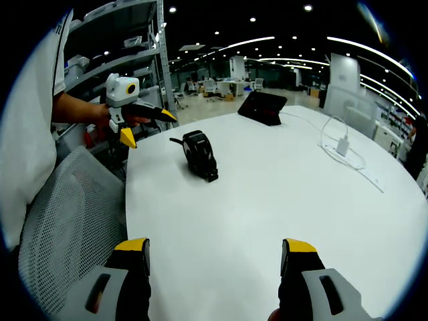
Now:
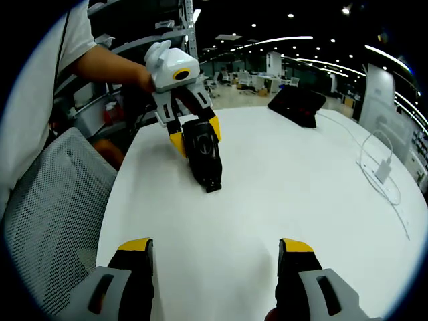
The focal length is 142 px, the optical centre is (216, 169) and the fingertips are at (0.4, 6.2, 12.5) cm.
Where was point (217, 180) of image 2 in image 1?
[215, 172]
